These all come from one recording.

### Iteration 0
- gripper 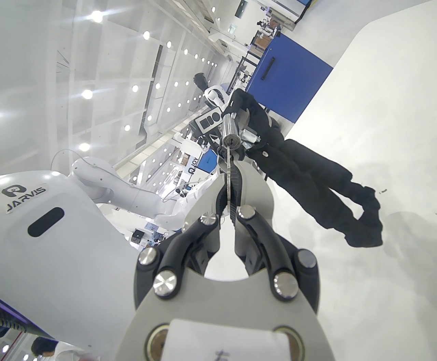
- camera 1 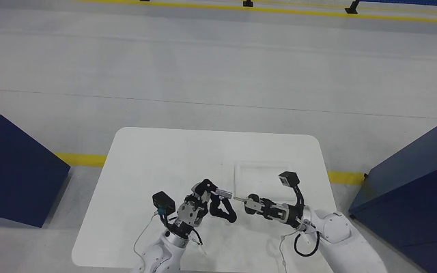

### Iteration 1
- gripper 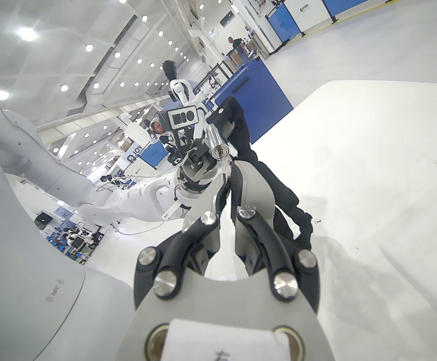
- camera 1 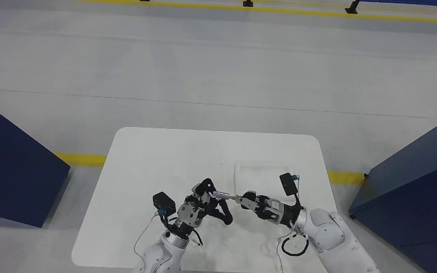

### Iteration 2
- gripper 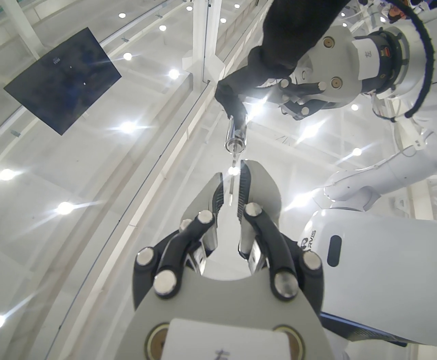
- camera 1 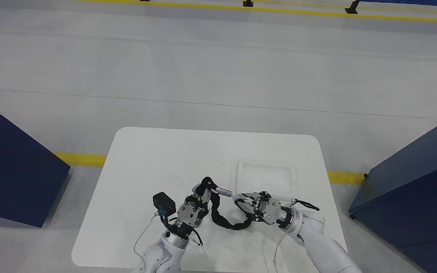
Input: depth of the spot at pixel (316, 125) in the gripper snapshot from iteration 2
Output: 4.062 m.
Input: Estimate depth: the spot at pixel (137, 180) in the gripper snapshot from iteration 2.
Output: 3.635 m.
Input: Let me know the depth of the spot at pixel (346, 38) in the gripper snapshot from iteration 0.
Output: 1.828 m.
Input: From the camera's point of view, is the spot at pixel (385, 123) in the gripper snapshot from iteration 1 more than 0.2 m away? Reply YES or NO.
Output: YES.
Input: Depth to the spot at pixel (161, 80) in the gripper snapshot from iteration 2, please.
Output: 4.120 m.
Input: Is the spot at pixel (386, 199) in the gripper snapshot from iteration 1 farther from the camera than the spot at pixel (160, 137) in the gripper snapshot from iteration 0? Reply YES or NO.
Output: NO.
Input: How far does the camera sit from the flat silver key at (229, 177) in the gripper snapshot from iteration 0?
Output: 0.112 m.
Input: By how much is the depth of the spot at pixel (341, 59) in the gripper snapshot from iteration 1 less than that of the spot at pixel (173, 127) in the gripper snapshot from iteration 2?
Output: 2.127 m.
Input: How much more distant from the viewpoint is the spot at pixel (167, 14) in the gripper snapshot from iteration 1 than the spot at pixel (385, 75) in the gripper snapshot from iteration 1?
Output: 3.187 m.
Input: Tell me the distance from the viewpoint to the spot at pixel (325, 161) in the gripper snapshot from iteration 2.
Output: 3.840 m.
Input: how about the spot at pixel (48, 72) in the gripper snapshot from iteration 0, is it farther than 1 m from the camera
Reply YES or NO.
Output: YES.
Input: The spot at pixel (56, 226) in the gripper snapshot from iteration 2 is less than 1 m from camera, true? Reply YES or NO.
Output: NO.
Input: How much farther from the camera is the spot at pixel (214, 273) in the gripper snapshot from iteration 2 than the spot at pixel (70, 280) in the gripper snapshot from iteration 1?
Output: 2.841 m.
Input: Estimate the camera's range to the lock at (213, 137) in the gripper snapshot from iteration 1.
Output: 0.177 m.
